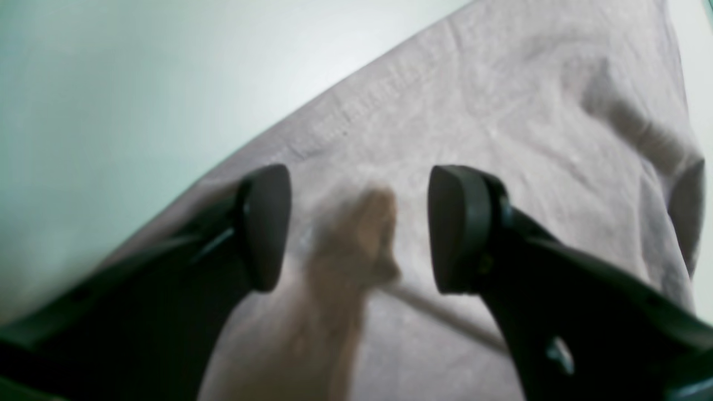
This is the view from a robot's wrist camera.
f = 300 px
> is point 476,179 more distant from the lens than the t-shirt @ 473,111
no
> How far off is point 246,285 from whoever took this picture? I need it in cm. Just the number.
8.7
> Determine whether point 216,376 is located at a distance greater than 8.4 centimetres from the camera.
yes
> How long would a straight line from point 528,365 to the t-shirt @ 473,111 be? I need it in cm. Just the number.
12.2
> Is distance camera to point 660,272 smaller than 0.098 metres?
no
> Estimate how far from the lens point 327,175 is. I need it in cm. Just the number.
13.4
